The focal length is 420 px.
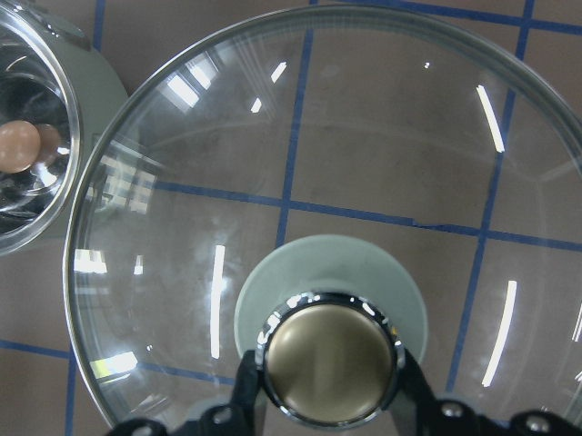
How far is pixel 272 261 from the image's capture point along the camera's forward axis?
0.150 m

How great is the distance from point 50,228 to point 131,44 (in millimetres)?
234

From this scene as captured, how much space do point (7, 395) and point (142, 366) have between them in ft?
1.603

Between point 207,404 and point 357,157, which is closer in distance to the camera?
point 207,404

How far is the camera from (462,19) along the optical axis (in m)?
0.461

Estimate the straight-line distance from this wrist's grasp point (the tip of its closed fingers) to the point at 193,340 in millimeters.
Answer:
110

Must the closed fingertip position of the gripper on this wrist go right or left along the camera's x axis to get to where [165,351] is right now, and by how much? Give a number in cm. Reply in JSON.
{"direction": "left", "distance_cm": 8.1}

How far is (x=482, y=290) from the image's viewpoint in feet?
1.647

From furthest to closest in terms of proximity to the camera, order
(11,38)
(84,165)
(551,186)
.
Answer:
(551,186), (11,38), (84,165)

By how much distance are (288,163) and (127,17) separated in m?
0.250

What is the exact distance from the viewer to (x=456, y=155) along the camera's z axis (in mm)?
478

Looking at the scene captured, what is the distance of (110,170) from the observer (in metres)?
0.189

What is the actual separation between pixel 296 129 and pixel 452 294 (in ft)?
0.885

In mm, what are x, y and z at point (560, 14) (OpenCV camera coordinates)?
(288, -219, 455)

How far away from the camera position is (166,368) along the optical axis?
8.74 inches

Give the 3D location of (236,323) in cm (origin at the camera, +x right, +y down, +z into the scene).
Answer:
(-2.2, 4.0, 15.6)

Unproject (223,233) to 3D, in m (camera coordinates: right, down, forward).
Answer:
(-0.077, 0.020, 0.444)

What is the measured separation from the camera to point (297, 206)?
0.494m

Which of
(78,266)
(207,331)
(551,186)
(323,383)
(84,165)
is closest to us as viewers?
(323,383)

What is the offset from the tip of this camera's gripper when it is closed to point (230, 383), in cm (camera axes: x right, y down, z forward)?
(-5.1, 4.3, 9.6)

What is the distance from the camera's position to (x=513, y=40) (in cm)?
46.1

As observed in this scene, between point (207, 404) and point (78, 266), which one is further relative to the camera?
point (207, 404)

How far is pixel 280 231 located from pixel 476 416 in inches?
15.21

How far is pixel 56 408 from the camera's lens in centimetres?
55.4

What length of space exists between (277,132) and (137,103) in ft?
0.921

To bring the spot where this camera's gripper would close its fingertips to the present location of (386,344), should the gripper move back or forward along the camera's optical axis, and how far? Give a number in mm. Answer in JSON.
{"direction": "back", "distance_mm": 32}

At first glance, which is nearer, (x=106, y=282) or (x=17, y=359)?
(x=106, y=282)
